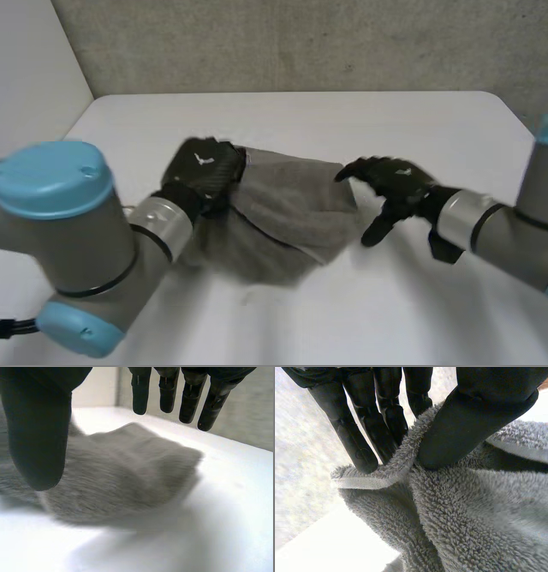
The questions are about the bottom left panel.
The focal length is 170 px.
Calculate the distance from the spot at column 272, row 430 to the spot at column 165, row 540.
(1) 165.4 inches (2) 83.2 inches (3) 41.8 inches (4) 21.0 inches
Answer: 4
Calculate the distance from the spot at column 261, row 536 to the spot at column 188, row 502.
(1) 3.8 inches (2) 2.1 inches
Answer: 1
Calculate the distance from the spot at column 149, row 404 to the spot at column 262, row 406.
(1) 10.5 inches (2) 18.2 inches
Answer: 2
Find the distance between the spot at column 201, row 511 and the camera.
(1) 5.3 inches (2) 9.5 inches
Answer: 2
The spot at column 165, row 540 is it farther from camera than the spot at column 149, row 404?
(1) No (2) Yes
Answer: 1
